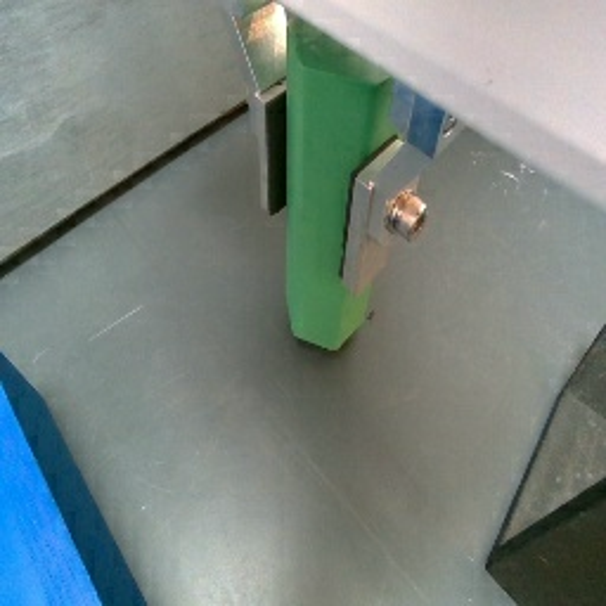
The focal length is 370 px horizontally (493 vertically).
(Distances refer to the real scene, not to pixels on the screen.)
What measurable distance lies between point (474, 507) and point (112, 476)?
0.504 feet

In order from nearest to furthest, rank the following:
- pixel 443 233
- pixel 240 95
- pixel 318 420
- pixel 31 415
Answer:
pixel 31 415
pixel 318 420
pixel 443 233
pixel 240 95

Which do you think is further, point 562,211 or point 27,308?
point 562,211

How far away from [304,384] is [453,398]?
0.071m

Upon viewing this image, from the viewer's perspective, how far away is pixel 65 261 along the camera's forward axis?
0.215 metres

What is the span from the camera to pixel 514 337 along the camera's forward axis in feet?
0.631

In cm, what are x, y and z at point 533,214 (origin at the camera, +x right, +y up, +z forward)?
(15.3, 4.4, 23.6)

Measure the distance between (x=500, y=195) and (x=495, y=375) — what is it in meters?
0.109

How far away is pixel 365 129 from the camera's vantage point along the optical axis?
11.7 centimetres

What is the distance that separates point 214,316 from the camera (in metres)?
0.198

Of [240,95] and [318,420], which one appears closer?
[318,420]

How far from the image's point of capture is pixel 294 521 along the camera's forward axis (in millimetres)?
150

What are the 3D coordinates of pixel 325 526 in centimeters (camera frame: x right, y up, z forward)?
(1.2, -6.7, 15.0)

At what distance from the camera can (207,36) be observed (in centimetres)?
26.4

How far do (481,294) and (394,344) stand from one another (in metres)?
0.059

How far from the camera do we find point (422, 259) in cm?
21.8

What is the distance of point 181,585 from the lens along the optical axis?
14.0cm

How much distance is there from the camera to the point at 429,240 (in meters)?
0.225

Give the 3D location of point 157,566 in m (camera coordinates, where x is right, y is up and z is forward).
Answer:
(-0.054, -0.076, 0.142)

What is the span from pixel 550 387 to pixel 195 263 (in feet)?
0.629

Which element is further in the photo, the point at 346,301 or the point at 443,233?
the point at 443,233

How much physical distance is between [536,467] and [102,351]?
20.5 centimetres

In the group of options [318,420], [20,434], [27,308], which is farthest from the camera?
[27,308]
